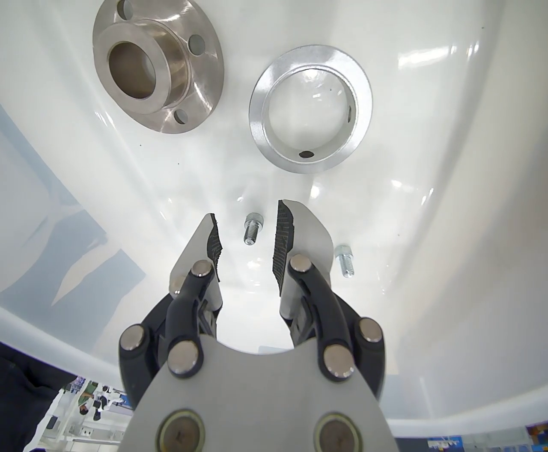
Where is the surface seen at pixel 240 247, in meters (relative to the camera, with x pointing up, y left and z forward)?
(-0.023, 0.019, 0.169)

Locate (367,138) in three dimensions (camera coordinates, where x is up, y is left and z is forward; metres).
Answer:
(0.039, -0.050, 0.097)

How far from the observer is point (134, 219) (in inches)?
6.47

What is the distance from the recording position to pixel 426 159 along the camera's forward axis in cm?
9.8

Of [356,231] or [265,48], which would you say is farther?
[356,231]

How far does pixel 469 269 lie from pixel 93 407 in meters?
8.419

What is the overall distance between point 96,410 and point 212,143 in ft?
27.188

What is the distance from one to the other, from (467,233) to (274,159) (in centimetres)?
13.4

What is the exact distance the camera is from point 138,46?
0.070 metres

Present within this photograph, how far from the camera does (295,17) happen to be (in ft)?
0.234

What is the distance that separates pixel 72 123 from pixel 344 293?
0.238m

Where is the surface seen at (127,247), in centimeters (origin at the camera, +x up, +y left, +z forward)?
(-2.6, 12.7, 19.2)

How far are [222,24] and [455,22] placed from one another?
87 mm

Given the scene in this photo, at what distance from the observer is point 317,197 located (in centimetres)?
12.4

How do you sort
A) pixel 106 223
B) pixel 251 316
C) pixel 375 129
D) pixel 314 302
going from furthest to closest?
1. pixel 251 316
2. pixel 106 223
3. pixel 375 129
4. pixel 314 302

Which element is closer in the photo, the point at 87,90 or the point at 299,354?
the point at 299,354

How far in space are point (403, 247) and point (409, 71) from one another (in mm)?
109

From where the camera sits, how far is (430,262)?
0.473 feet

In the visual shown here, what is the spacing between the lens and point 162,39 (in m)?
0.066

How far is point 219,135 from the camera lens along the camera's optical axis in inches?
4.26

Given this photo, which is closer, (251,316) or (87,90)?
(87,90)

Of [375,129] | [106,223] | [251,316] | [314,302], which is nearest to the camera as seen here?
[314,302]

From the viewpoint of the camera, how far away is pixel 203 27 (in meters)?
0.073
